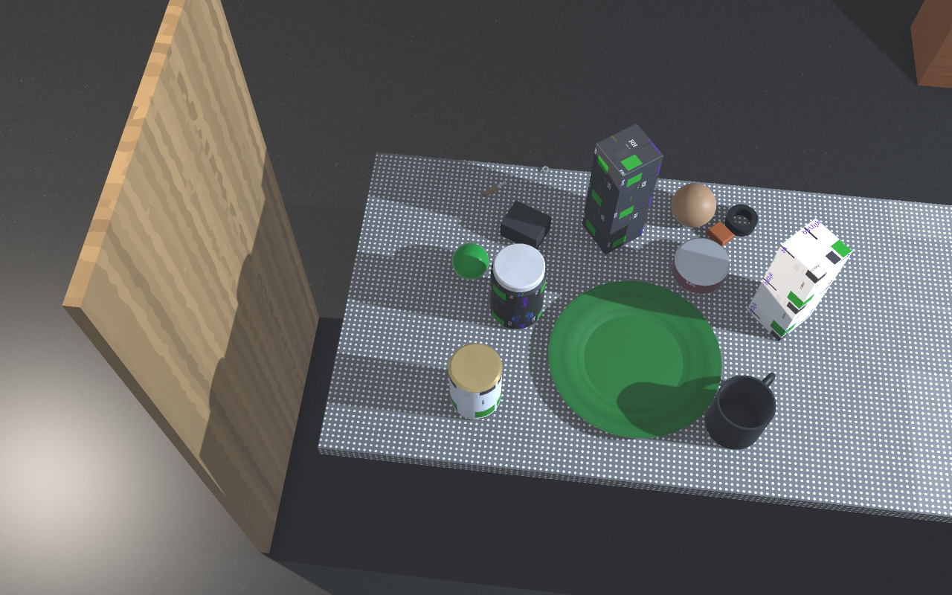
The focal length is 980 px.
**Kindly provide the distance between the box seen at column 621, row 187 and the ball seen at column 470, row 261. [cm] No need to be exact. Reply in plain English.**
Looks like 26 cm.

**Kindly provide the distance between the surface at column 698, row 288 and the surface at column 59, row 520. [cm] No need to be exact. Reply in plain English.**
Looks like 140 cm.

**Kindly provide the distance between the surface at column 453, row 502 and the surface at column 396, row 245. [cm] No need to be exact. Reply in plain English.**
Looks like 71 cm.

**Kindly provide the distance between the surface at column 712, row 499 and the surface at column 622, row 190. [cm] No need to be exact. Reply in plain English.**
Looks like 92 cm.

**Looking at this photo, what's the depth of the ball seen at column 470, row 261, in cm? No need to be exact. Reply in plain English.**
I'd estimate 149 cm.

